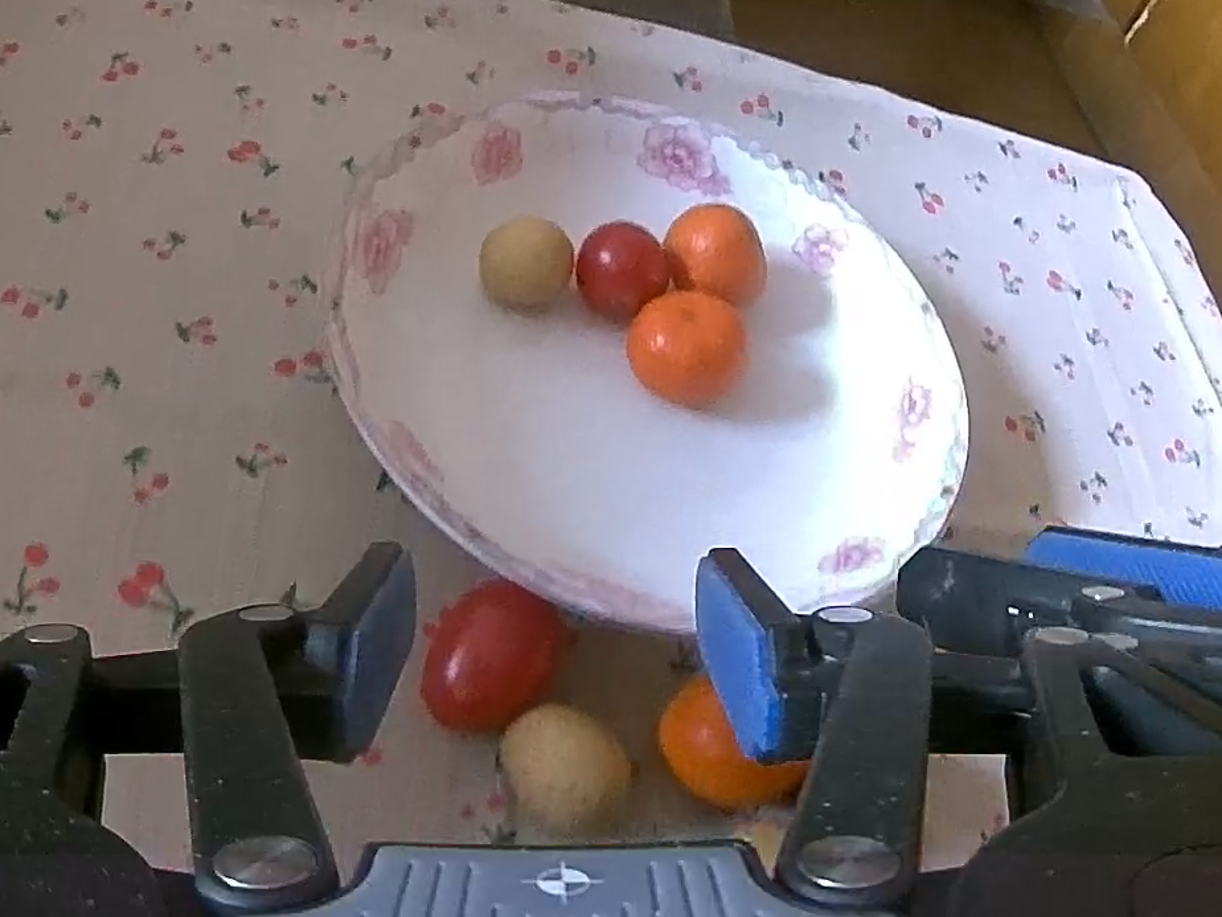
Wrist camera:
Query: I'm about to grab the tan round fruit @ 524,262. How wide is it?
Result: About 27mm.
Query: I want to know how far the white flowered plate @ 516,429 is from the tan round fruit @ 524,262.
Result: About 48mm.
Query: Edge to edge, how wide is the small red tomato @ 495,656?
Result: About 27mm.
